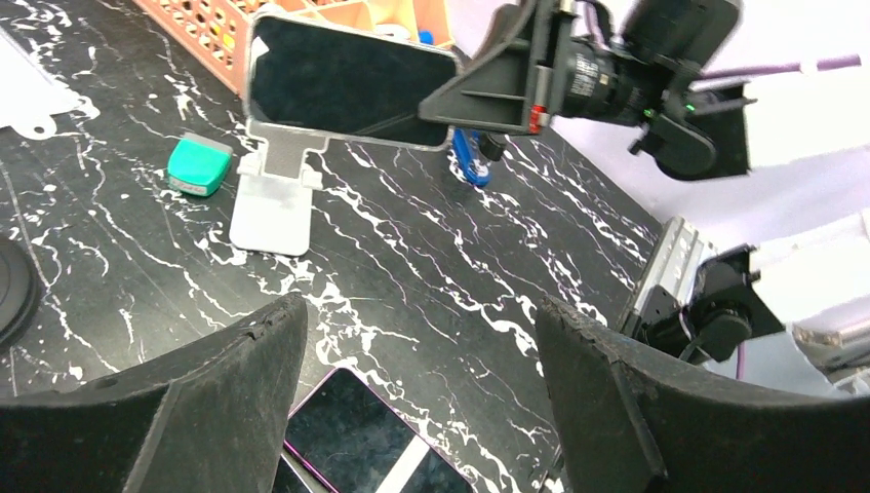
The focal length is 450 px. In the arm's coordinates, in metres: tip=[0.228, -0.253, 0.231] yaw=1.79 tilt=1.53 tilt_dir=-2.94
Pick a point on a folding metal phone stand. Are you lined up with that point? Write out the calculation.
Folding metal phone stand: pixel (272, 210)
Going straight down, the gripper lands at: (291, 448)
Offset right in the picture ≈ -0.054 m
Offset up in the picture ≈ 0.195 m
Picture right, in the arm's axes = (cos(yaw), sin(yaw)) = (cos(1.79), sin(1.79)) = (-0.217, 0.976)
Picture up, in the arm's axes = (-sin(yaw), cos(yaw)) = (-0.976, -0.217)
Move = offset right × picture right + offset up × picture up = -0.054 × (-0.217, 0.976) + 0.195 × (-0.976, -0.217) = (-0.179, -0.095) m
Goal = tip + move = (0.228, -0.253) + (-0.179, -0.095) = (0.049, -0.348) m
Distance to move = √((-0.179)² + (-0.095)²) = 0.203 m
Lined up (within 0.02 m)? 0.203 ≥ 0.02, so no
